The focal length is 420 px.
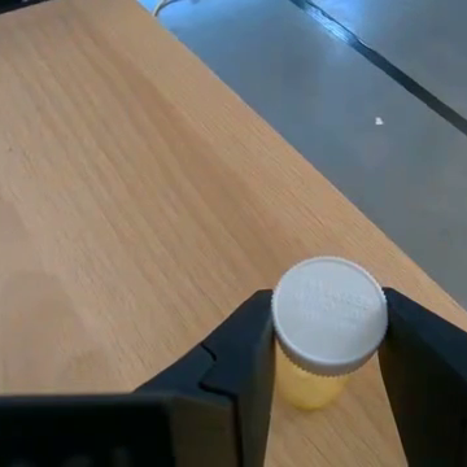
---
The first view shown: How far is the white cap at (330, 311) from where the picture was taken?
3.7 inches

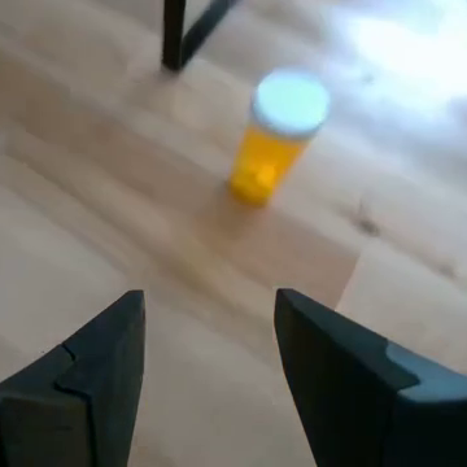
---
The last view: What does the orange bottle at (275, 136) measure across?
0.9 inches

